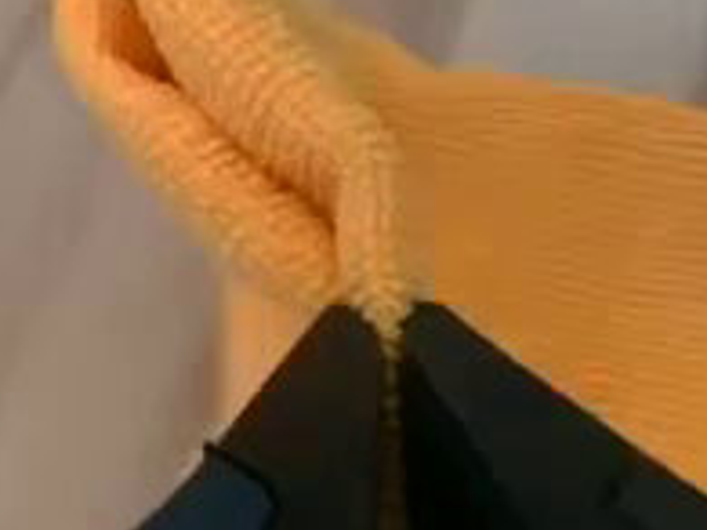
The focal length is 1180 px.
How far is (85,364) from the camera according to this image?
176 mm

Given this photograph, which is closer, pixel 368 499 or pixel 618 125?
pixel 368 499

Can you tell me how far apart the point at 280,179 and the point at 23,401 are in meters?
0.077

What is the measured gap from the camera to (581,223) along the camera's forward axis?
0.180 meters

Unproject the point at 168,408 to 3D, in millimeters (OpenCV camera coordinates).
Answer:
(-28, 21, 174)

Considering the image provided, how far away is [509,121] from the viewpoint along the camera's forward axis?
0.183 metres

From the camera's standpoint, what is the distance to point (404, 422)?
0.090 metres

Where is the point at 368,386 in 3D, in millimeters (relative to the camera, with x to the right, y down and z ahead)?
(1, 9, 86)

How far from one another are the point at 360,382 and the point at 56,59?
0.423 ft

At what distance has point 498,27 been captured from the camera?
0.661 ft

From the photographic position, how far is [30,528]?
0.167 m

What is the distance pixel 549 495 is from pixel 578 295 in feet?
0.357

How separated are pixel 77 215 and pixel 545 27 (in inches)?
3.36

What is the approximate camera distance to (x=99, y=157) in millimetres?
189

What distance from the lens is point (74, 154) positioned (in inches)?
7.46

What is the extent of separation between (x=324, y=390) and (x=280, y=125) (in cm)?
3.7

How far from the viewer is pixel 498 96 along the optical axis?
7.30 inches

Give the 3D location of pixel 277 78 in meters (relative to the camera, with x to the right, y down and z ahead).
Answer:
(-0.008, -0.018, 0.114)
